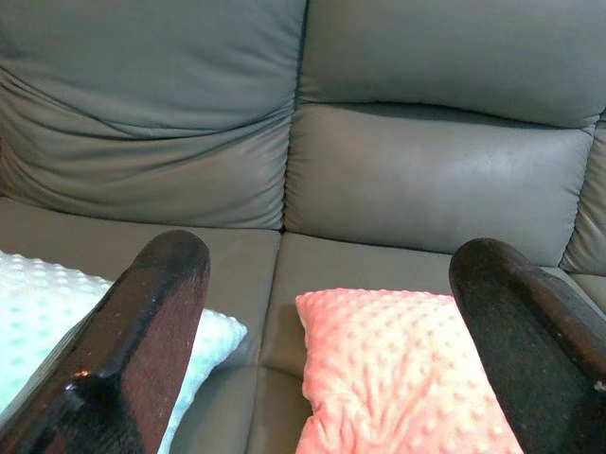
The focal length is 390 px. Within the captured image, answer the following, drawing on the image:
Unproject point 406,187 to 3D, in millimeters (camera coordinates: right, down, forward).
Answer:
(172, -69, 670)

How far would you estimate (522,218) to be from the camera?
0.686 metres

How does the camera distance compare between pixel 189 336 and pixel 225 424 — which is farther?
pixel 225 424

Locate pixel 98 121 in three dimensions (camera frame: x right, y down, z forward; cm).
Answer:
(-33.5, -17.0, 61.2)

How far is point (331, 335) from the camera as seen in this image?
1.361 ft

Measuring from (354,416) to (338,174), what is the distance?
0.430m

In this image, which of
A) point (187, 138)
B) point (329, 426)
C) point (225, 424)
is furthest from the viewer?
point (187, 138)

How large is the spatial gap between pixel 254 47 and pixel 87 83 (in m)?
0.264

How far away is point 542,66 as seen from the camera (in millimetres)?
607

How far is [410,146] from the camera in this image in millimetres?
672

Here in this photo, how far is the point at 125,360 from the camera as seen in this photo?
0.057 meters

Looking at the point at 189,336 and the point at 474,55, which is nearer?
the point at 189,336

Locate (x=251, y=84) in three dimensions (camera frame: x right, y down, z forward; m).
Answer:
(-0.093, -0.235, 0.631)

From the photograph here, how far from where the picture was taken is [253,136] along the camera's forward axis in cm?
68.0

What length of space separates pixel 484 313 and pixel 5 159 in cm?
81.1

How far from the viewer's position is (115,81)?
1.934ft

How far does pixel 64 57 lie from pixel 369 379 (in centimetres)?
62.2

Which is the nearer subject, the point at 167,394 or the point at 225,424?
the point at 167,394

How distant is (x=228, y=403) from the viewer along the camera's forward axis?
0.426 meters

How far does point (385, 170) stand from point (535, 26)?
1.006ft

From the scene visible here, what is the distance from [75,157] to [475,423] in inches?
26.30

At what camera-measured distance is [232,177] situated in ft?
2.213

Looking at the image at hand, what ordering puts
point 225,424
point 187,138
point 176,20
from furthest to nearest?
point 187,138
point 176,20
point 225,424
